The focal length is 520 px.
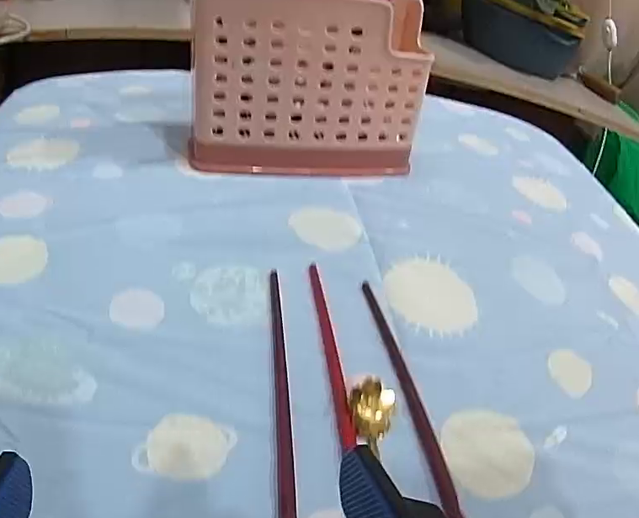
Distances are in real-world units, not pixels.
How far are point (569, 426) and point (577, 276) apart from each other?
153 millimetres

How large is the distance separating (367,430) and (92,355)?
0.453 feet

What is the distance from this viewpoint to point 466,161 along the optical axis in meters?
0.496

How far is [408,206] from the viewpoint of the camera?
0.397 m

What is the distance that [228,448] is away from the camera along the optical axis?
0.210 m

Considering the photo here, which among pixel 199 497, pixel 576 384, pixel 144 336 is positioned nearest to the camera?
pixel 199 497

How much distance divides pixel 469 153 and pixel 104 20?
48.9 cm

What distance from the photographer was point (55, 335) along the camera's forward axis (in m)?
0.236

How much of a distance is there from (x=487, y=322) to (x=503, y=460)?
97 millimetres

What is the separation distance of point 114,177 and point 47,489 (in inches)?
9.82

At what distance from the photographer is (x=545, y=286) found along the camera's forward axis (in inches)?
13.91

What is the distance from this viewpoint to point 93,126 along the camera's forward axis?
42.7 centimetres

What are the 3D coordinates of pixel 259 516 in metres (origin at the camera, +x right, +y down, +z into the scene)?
(-0.020, 0.103, 0.189)

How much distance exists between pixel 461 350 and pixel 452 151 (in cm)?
27.3

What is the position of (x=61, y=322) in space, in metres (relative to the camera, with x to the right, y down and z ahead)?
(-0.133, 0.032, 0.244)

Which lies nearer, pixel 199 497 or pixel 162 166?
pixel 199 497

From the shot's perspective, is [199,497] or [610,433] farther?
[610,433]

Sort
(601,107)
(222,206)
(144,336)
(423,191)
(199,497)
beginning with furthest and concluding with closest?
(601,107), (423,191), (222,206), (144,336), (199,497)

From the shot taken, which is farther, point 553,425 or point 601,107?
point 601,107

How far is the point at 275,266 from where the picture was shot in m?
0.312

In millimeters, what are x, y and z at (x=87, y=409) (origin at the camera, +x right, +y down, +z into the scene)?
(-102, 67, 208)

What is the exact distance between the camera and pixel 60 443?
0.627 ft

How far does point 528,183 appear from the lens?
0.491 metres
